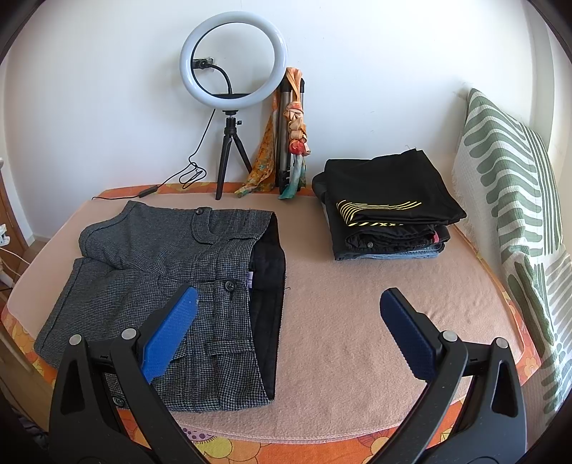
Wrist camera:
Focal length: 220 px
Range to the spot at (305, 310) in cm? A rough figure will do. 29
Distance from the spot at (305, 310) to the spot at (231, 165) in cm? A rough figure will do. 46
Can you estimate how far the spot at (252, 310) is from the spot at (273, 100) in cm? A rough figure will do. 46
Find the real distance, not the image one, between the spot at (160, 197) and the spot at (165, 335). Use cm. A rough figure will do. 58
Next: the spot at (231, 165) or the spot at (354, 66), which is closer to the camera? spot at (354, 66)
